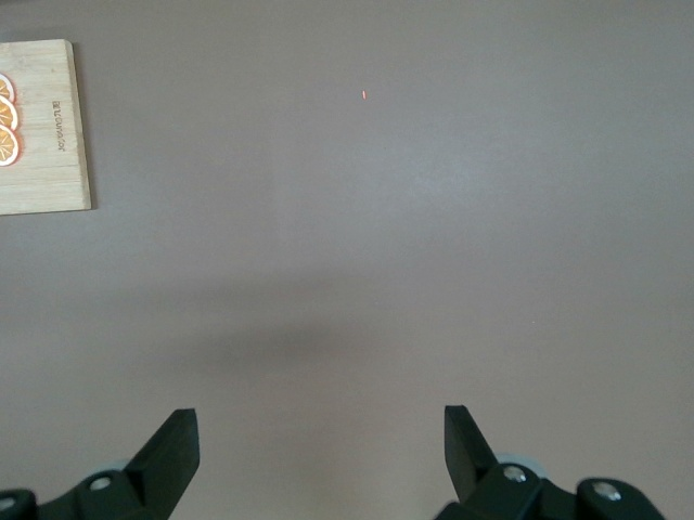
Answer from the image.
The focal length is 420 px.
From this vantage point, how far off is point (120, 388), in mm? No need to be exact.
~664 millimeters.
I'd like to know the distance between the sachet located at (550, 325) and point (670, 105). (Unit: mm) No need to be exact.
Not in this picture.
is point (612, 460) further away than 300 millimeters from cam
Write 1 for yes and 0 for no.
1
Tell me how far it is between point (299, 316) and the board located at (43, 130). (Unit: mm) No need to be exact.
~460 millimeters.
